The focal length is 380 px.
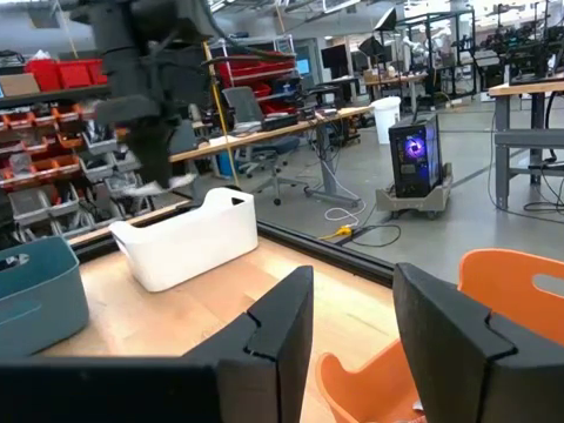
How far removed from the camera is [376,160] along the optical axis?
441.4 centimetres

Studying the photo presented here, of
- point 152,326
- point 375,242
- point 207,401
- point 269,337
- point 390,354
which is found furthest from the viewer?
point 375,242

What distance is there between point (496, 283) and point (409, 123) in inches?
95.96

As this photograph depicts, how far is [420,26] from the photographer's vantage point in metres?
4.679

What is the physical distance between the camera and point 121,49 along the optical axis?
426mm

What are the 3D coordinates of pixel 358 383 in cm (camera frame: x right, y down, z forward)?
(5.2, 11.7, 25.2)

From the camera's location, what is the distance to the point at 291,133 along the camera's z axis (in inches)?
112.40

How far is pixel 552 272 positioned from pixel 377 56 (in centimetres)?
500.7

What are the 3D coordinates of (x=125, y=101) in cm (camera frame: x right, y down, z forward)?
(-15.1, -10.7, 38.3)

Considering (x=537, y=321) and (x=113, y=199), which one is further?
(x=113, y=199)

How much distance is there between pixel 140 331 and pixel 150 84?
0.280 meters

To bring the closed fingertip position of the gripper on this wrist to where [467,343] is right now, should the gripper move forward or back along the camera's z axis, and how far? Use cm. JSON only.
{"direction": "back", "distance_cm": 4.7}

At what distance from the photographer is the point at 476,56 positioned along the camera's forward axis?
4.537 metres

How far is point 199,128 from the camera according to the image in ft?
10.744

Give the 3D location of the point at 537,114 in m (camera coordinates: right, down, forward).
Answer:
(1.760, -0.669, 2.459)

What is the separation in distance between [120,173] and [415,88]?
156.53 inches

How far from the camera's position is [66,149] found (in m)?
2.653

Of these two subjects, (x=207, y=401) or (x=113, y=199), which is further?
(x=113, y=199)

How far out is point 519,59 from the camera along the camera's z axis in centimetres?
240.8

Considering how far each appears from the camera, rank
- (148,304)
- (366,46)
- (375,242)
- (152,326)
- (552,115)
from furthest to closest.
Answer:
(366,46) → (552,115) → (375,242) → (148,304) → (152,326)

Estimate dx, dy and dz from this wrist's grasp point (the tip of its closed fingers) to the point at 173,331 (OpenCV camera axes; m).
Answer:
(-0.142, 0.117, 0.331)

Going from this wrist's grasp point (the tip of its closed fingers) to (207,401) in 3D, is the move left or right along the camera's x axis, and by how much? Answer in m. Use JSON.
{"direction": "left", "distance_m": 0.027}

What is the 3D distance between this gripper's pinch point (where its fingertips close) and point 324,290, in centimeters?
35.3

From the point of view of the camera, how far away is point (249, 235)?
0.601 metres

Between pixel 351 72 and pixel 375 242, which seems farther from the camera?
pixel 351 72

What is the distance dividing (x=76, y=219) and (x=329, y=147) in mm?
1979
